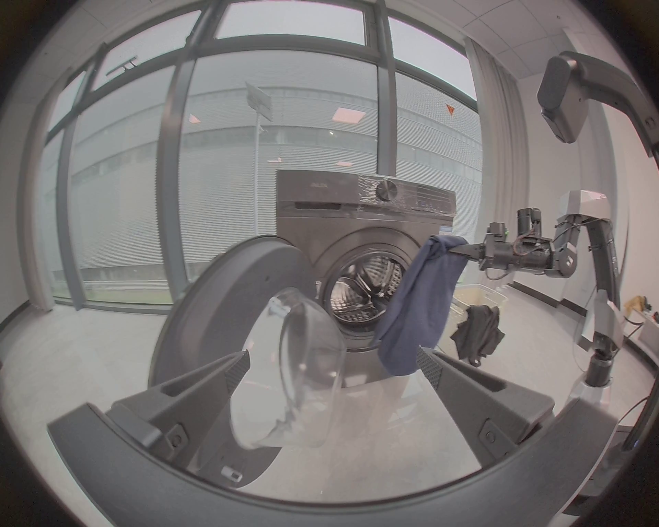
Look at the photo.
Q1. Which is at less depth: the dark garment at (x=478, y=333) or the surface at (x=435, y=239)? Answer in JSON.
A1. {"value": "surface at (x=435, y=239)"}

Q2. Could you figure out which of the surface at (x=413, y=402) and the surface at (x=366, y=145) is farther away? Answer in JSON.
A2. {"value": "surface at (x=366, y=145)"}

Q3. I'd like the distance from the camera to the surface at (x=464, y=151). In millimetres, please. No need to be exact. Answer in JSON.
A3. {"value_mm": 1214}

